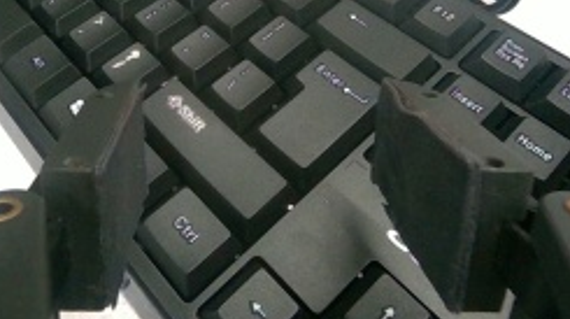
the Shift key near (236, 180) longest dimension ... 0.047 m
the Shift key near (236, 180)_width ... 0.018 m
